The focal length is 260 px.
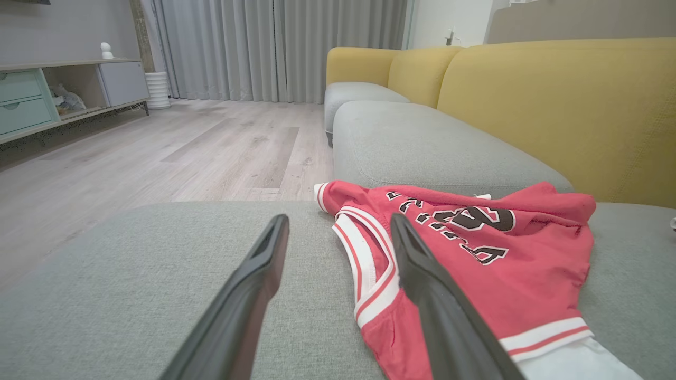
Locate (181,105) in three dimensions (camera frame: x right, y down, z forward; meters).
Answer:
(-1.785, -1.096, 2.892)

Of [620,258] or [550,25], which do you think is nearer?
[620,258]

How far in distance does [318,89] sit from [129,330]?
3.542 m

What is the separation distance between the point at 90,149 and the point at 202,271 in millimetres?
2004

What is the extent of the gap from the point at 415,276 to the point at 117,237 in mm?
383

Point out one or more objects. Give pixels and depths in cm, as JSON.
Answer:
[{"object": "yellow backrest", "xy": [554, 105], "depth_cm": 73.7}]

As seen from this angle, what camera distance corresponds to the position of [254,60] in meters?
3.159

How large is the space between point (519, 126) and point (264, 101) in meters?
3.096

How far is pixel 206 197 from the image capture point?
3.667 feet

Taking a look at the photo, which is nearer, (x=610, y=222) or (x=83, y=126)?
(x=610, y=222)

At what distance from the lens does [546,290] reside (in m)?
0.221

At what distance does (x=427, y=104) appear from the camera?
1.603 m

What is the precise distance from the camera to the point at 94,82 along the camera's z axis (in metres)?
1.827

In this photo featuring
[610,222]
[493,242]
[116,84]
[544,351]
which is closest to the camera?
[544,351]

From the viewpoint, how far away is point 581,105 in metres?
0.654

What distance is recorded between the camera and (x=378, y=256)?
9.60 inches

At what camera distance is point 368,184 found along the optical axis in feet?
1.919

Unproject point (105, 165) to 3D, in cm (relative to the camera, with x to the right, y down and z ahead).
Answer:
(-126.4, -19.6, 135.9)
